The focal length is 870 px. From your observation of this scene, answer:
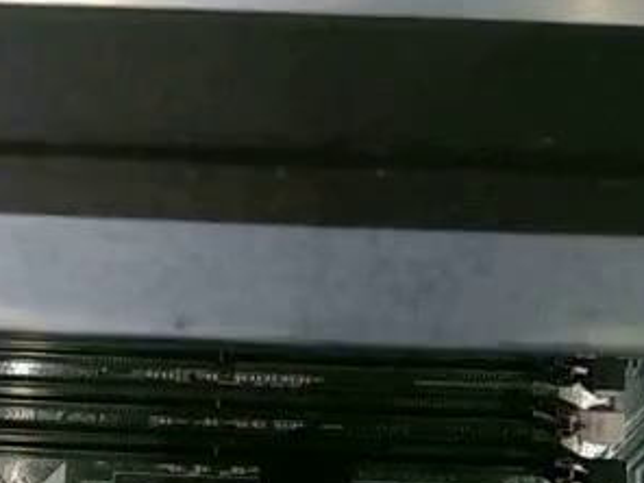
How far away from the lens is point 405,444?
19.7cm

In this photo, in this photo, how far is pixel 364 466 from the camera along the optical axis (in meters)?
0.195

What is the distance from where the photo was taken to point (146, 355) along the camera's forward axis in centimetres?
19.2

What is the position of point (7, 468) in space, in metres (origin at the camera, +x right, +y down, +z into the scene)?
(-0.070, 0.050, 0.191)

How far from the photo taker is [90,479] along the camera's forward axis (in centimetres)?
19.2

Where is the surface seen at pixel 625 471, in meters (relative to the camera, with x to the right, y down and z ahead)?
(0.062, 0.046, 0.187)

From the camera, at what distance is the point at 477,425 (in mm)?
198

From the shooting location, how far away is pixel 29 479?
191mm

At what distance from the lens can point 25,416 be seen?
0.191 m

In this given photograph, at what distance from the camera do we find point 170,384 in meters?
0.191

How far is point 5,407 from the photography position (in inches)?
7.48
